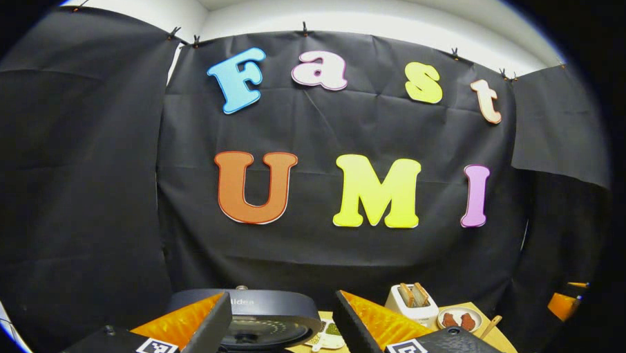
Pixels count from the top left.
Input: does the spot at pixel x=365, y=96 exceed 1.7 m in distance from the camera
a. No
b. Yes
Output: a
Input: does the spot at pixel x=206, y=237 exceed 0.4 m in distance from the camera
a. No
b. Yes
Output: b
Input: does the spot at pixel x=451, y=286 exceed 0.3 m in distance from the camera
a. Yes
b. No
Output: a
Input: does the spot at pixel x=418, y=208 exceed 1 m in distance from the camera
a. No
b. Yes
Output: a
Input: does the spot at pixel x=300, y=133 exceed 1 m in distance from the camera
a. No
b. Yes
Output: a
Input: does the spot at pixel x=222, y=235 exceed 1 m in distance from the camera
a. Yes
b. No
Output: b
